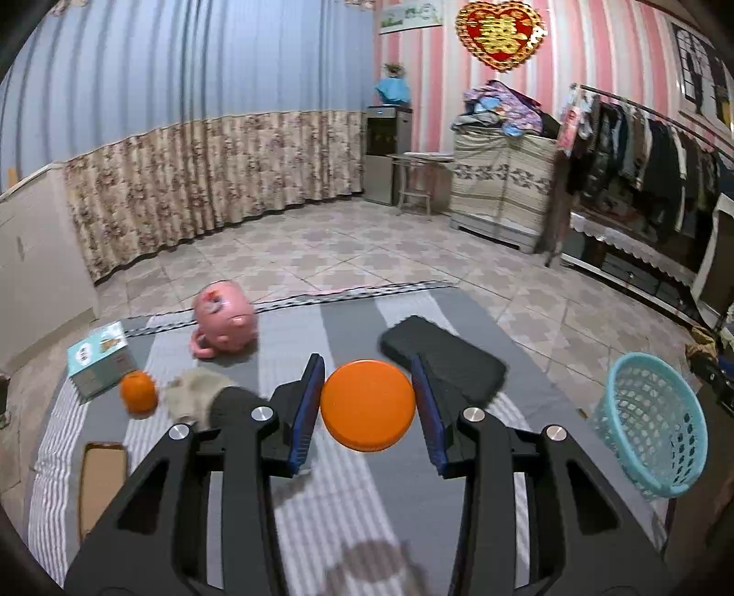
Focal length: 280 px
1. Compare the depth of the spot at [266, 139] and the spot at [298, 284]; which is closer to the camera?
The spot at [298, 284].
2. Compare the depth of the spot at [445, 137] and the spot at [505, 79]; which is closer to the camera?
The spot at [505, 79].
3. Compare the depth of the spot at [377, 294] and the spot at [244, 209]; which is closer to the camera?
The spot at [377, 294].
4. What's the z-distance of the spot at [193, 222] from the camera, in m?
1.93 m.
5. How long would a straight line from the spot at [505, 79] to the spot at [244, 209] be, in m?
2.60 m.
